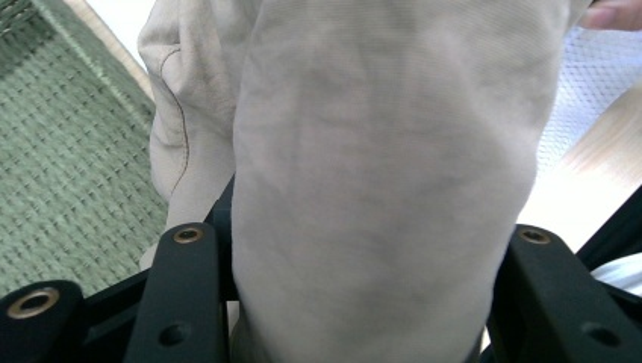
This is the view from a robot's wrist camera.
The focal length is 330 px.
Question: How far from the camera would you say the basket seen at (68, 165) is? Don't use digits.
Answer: twelve inches

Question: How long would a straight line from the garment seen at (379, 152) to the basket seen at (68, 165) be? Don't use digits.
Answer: fourteen inches

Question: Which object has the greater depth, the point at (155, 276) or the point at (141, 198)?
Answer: the point at (141, 198)

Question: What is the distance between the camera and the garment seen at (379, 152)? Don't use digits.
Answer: two inches

